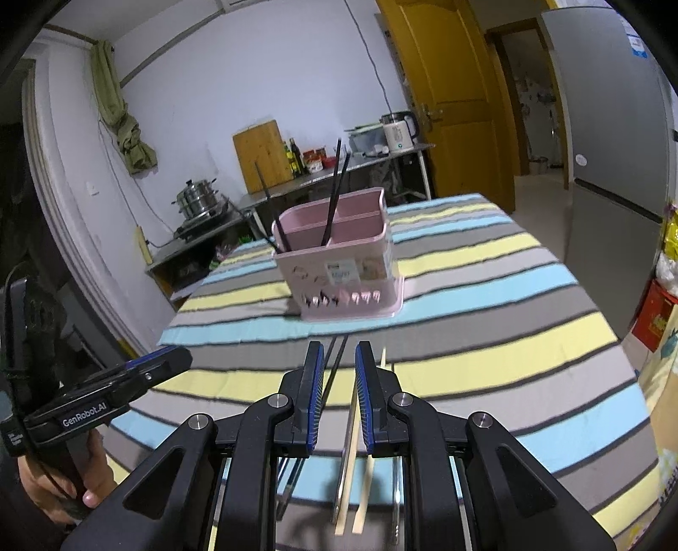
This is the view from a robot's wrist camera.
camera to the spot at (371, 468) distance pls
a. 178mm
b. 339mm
a

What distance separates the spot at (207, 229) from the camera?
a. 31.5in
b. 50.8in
b

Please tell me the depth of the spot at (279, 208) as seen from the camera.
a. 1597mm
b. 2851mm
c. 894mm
a

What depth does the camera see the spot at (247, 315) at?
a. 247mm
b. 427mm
b

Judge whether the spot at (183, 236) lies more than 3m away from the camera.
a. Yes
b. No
b

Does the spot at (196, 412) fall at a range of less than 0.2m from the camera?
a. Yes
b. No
b

